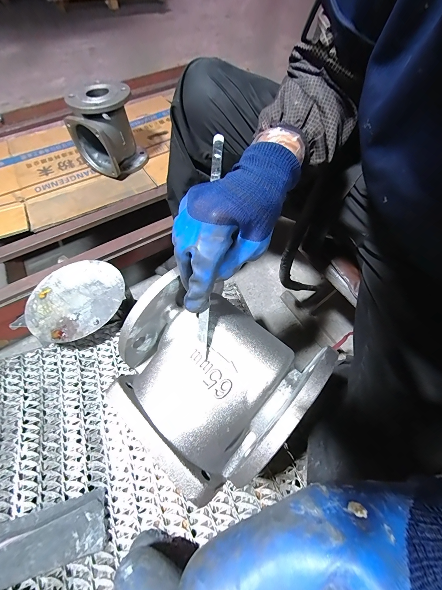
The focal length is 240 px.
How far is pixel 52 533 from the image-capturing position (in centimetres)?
28.9

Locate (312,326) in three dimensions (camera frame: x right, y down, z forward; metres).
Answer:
(0.240, 0.083, 0.640)

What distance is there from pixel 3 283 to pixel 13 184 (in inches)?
14.06

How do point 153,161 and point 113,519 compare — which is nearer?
point 113,519

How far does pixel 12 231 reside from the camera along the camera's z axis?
25.83 inches

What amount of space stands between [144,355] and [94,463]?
0.575ft

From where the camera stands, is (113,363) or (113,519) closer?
(113,519)

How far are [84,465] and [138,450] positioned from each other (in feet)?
0.25

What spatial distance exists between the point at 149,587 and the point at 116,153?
0.88 m

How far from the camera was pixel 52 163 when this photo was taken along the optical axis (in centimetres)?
85.3

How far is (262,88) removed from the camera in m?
0.36

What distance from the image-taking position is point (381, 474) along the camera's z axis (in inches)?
7.27

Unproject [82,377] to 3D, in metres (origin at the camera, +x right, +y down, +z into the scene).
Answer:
(-0.229, 0.137, 0.404)

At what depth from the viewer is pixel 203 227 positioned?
0.21m

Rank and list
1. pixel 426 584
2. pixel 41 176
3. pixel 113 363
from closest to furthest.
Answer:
pixel 426 584 → pixel 113 363 → pixel 41 176

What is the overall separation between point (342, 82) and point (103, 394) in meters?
0.51

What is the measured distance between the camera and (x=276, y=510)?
9.5 cm

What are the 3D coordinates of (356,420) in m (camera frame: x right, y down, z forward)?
(0.126, 0.116, 0.226)

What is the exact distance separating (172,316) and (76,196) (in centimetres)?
69.8

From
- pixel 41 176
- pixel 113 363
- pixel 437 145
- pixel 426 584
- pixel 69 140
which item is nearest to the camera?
pixel 426 584

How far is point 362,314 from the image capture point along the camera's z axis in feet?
1.11

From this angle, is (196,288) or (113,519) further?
(113,519)

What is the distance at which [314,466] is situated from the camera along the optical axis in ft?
0.74
